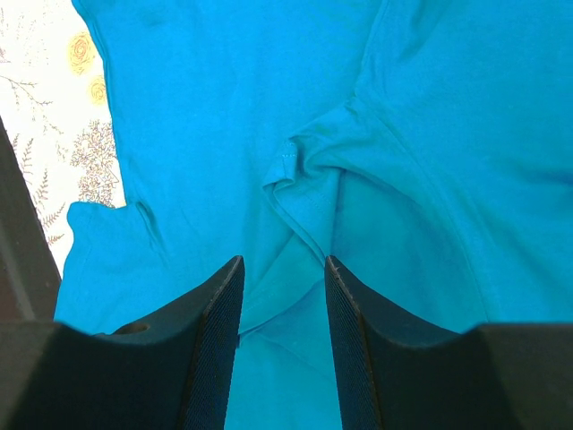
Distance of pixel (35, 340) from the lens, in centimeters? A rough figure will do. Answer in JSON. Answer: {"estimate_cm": 3}
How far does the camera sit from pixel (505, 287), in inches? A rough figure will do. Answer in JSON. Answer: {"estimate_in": 7}
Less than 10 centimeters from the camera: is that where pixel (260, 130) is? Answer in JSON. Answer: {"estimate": false}
